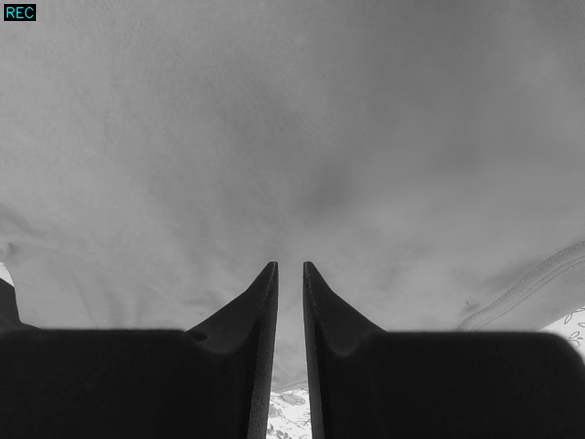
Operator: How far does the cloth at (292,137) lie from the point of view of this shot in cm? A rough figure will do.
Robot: 16
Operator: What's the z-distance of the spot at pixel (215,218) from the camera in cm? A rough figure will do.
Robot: 19
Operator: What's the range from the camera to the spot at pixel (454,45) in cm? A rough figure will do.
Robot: 12
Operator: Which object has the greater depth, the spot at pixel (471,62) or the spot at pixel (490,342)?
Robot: spot at pixel (471,62)
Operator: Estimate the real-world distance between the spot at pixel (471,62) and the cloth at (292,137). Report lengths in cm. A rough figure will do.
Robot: 7
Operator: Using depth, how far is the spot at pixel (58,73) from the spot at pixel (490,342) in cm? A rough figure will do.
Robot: 19
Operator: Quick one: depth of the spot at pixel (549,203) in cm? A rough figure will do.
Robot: 15
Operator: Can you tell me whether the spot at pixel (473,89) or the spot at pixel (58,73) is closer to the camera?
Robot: spot at pixel (473,89)
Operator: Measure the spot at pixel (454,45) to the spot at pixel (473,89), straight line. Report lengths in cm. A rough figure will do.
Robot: 2
